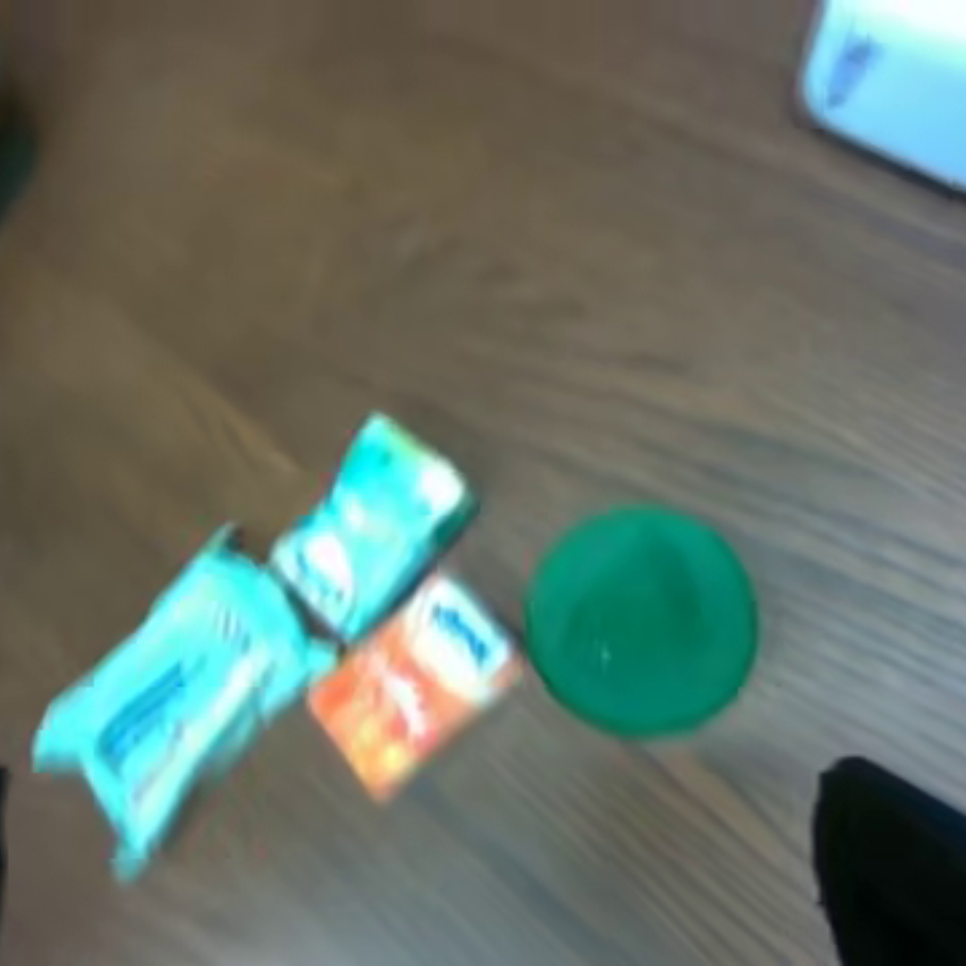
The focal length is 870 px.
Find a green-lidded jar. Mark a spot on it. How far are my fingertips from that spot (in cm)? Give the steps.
Where the fingertips would meet: at (427, 799), depth ≈ 9.5 cm
Green-lidded jar: at (642, 623), depth ≈ 24.6 cm
Forward = object depth − fingertip depth = 24.6 − 9.5 = 15.1 cm
Right of the fingertips ≈ 6.0 cm
Down from the fingertips ≈ 0.6 cm
Distance = √(forward² + right² + down²) = √(15.1² + 6.0² + 0.6²) = 16.3 cm
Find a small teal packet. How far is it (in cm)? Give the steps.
Pixel: (377, 500)
Edge pixels: (313, 611), (433, 450)
Apparent span = √((433 − 313)² + (611 − 450)²) = 201 px
Real span ≈ 7.9 cm
Distance = focal length × real span / apparent span = 870 × 7.9 / 201 = 34.2 cm
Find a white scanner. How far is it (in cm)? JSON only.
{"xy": [961, 68], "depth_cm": 28.7}
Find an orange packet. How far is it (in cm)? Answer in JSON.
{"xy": [419, 690], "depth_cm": 31.4}
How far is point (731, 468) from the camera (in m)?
0.330
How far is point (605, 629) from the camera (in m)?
0.249
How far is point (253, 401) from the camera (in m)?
0.403
